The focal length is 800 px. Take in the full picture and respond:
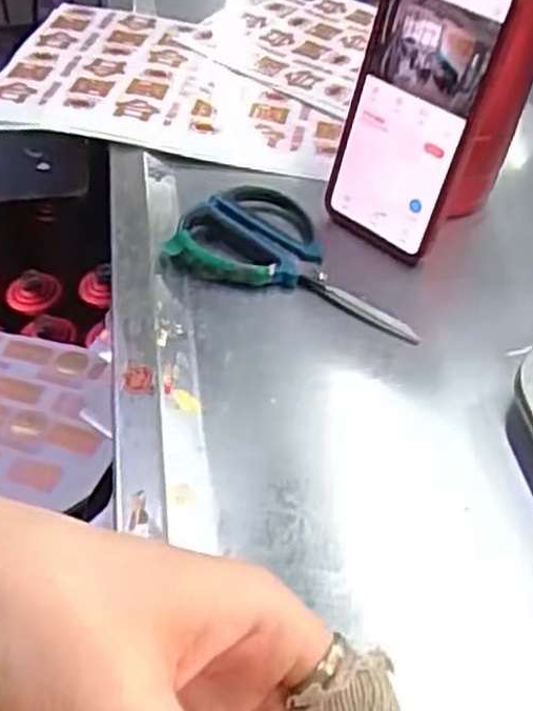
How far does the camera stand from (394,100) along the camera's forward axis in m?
0.481

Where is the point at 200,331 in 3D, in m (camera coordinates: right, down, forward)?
(-0.038, -0.014, 0.461)

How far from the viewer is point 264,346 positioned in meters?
0.452

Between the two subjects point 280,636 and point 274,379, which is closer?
point 280,636

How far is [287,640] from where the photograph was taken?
212mm

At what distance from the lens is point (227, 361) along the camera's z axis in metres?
0.444

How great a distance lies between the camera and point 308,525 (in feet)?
1.222

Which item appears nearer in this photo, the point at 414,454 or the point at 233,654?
the point at 233,654

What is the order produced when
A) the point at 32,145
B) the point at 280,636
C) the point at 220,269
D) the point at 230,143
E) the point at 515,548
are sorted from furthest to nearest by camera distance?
the point at 32,145 → the point at 230,143 → the point at 220,269 → the point at 515,548 → the point at 280,636

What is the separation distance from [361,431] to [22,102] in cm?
37.6

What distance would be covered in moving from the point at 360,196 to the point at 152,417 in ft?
0.688

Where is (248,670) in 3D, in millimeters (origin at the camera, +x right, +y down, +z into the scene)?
(-5, 85, 214)

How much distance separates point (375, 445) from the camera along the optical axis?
40.2cm

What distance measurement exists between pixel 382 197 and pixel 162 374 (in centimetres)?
18.8

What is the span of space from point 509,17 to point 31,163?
0.947m

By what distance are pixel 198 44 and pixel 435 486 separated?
18.59 inches

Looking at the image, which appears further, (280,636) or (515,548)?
(515,548)

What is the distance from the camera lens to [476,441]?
411 millimetres

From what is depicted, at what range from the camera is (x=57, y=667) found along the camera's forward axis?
0.178m

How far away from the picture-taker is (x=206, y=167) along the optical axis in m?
0.570

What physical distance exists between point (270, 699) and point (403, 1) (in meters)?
0.387

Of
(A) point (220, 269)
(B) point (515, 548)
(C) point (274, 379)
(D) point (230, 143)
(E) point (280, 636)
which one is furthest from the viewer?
(D) point (230, 143)

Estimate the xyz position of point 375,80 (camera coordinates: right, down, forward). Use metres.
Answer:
(0.065, -0.164, 0.478)
